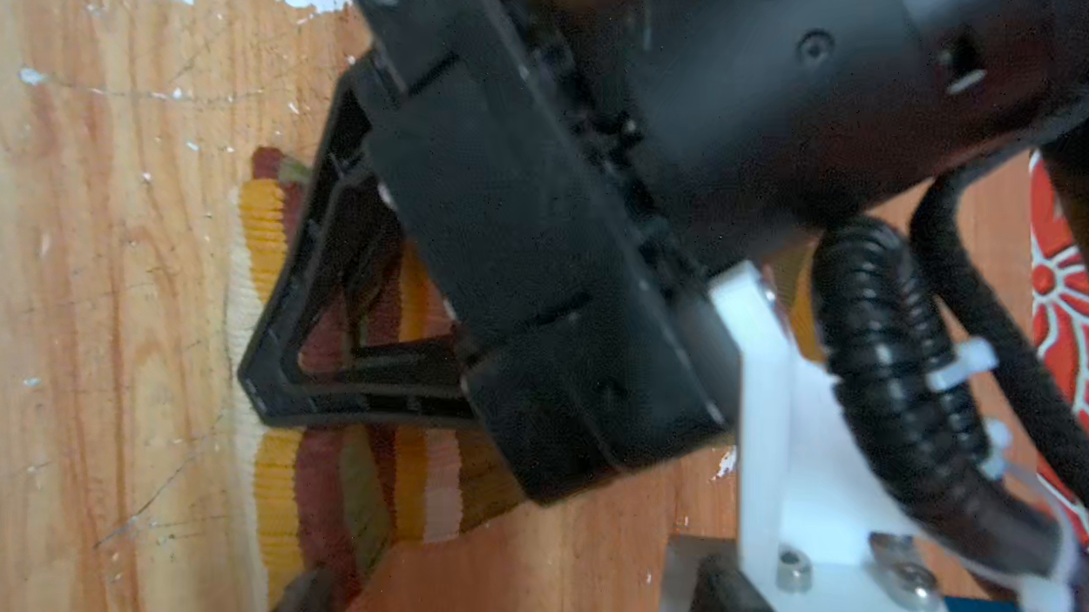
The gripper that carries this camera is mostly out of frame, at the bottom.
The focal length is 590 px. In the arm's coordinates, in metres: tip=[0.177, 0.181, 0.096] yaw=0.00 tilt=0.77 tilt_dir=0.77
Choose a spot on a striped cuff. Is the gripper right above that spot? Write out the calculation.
Striped cuff: at (283, 517)
Spot straight below the gripper: (372, 483)
Error right in the image ~ -0.021 m
Error up in the image ~ -0.002 m
Image right, in the arm's axes = (cos(yaw), sin(yaw)) = (cos(0.00), sin(0.00)) = (1.000, 0.000)
Image up, in the arm's axes = (-sin(yaw), cos(yaw)) = (0.000, 1.000)
Move = error right * image right + error up * image up = -0.021 * (1.000, 0.000) + (-0.002) * (0.000, 1.000) = (-0.021, -0.002) m
Goal = tip + move = (0.177, 0.181) + (-0.021, -0.002) = (0.156, 0.179) m
Length of the move = sqrt((-0.021)**2 + (-0.002)**2) = 0.021 m
Lined up (within 0.02 m)? 0.021 >= 0.02, so no
